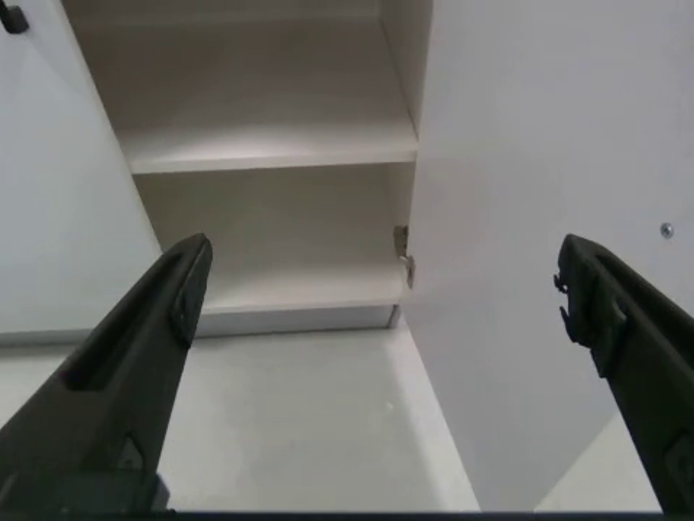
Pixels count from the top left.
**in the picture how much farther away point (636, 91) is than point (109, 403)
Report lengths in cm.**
Measured from the camera, point (636, 91) sits behind point (109, 403) by 16.3 cm.

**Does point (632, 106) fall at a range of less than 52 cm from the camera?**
yes

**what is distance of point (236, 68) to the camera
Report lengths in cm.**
Relative to the camera, point (236, 68) sits at a depth of 75.9 cm.

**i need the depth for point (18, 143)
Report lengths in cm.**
Relative to the camera, point (18, 143) sits at a depth of 54.4 cm.

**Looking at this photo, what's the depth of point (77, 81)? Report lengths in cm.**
From the viewpoint of this photo, point (77, 81) is 49.4 cm away.

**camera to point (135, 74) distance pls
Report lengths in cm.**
The range from the camera to point (135, 74) is 75.4 cm.

